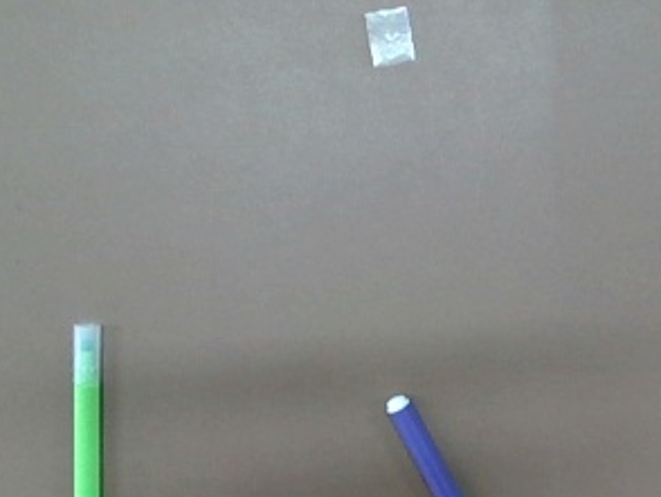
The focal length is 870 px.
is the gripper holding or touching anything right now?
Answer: i can't see anything clearly being held or touched by a gripper in this view.
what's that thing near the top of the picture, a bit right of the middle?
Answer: it's a small, shiny, whitish square that looks like a bit of plastic or a little packet.
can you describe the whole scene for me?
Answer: it's a plain brownish-grey surface with just a few things on it. a bright green pen-like stick with a clear end comes in at the bottom left, and a purple one with a white end comes in at the bottom, right of the middle. there's also a small shiny whitish square near the top.
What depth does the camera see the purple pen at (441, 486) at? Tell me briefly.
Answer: The purple pen at (441, 486) sits about 51.6 centimetres away.
